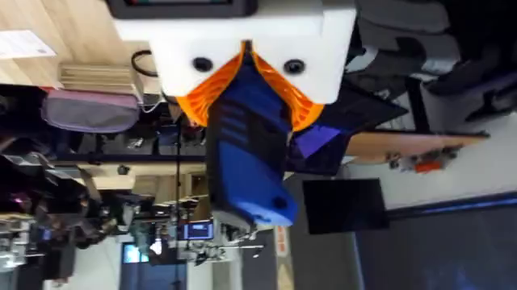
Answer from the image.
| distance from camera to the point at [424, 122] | 2.07 m. |
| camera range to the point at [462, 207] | 1.69 m. |
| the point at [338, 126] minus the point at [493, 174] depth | -0.46 m. |
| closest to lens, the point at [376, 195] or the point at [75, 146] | The point at [376, 195]. |
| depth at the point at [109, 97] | 0.77 m. |
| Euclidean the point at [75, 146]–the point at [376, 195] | 2.32 m. |
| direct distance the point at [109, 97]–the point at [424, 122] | 2.03 m. |
